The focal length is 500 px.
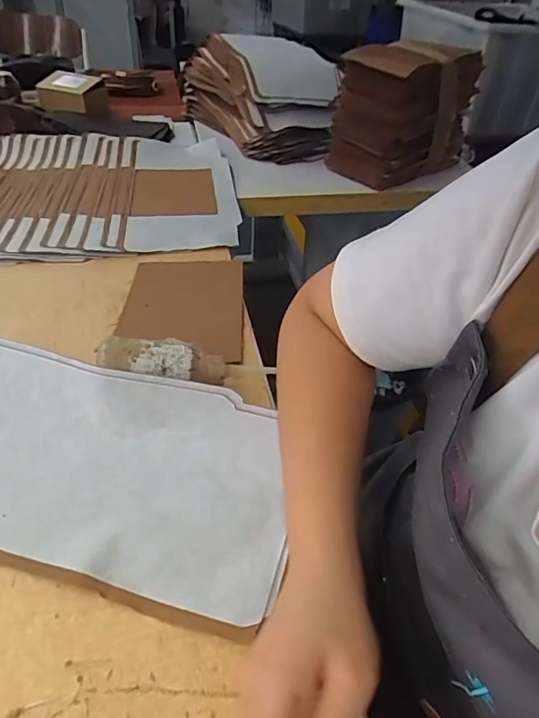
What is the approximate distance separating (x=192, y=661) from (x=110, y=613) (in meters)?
0.064

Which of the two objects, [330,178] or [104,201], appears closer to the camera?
[104,201]

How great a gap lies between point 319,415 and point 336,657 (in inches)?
5.64

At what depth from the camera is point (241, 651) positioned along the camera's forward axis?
0.316 metres

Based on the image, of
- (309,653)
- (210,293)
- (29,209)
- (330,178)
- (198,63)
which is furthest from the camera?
(198,63)

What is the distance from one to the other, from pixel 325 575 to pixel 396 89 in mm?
753

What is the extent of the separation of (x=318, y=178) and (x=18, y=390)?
0.672 meters

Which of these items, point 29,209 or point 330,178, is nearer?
point 29,209

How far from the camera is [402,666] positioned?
0.437 meters

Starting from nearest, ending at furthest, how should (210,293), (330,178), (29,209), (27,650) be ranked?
(27,650) → (210,293) → (29,209) → (330,178)

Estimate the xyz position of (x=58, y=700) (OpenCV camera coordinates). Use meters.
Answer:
(-0.125, 0.202, 0.296)

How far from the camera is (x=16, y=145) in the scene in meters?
0.915

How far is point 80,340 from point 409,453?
0.377 metres

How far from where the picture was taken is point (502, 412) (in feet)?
0.770

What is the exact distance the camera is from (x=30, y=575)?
1.149ft

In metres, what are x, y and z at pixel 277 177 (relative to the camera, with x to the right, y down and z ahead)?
(0.015, -0.336, 0.927)

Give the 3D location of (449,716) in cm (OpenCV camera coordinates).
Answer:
(14.6, 29.0, 40.6)

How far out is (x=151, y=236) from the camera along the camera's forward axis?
70.6cm

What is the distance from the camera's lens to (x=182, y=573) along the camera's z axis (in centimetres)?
35.0

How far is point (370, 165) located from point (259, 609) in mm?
736

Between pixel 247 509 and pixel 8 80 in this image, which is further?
pixel 8 80

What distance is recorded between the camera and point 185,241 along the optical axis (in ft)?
2.309

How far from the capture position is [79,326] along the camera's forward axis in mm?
573
